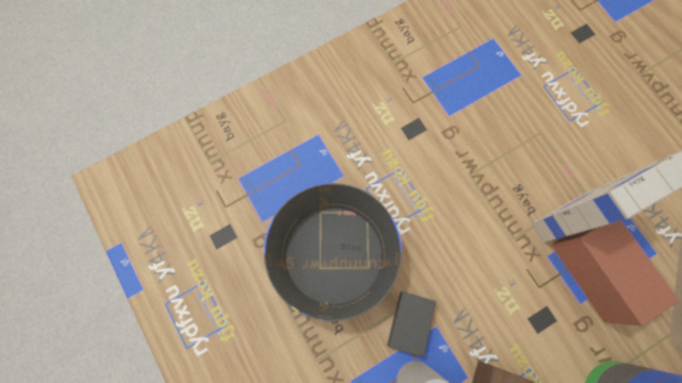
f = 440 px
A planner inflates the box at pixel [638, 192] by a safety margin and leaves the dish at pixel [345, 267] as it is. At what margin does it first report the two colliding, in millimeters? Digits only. 117
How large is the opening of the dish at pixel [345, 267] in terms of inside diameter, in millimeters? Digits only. 98
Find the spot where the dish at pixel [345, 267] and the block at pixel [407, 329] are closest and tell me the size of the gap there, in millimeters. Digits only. 17
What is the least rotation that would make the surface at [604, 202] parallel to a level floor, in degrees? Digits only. 90
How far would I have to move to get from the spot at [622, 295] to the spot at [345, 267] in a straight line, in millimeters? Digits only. 201
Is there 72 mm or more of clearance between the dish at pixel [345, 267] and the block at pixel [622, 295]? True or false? true
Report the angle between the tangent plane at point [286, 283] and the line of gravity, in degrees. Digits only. 16
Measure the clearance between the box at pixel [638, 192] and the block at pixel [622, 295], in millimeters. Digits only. 4
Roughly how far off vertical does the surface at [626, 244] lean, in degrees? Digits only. 90
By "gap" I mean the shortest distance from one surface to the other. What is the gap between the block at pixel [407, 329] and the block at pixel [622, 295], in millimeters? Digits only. 110
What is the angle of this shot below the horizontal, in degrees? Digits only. 76
